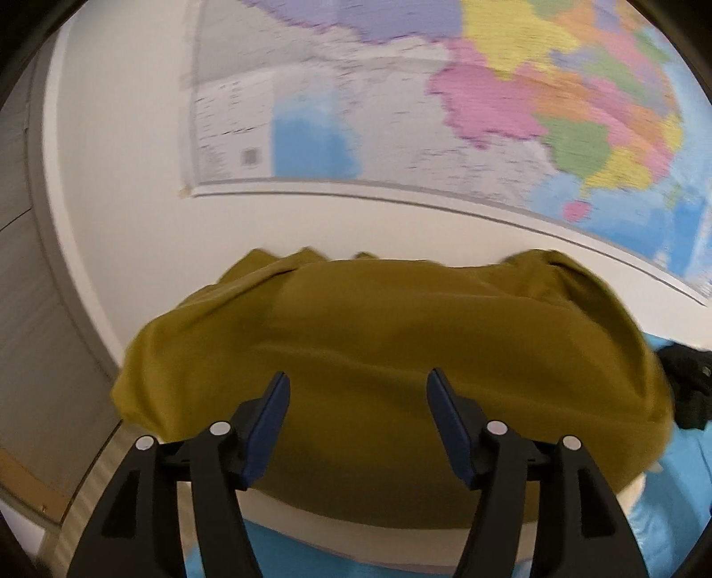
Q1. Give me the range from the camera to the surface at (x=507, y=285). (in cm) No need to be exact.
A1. 23 cm.

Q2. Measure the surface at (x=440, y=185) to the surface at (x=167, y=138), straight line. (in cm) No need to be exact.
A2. It's about 39 cm.

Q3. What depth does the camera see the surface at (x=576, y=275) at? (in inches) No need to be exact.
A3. Looks like 8 in.

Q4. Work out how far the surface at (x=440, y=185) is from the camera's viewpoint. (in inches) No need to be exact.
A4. The surface at (x=440, y=185) sits about 10 in away.

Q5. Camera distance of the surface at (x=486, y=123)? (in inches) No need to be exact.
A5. I'd estimate 8 in.

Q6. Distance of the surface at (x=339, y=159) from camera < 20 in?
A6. Yep

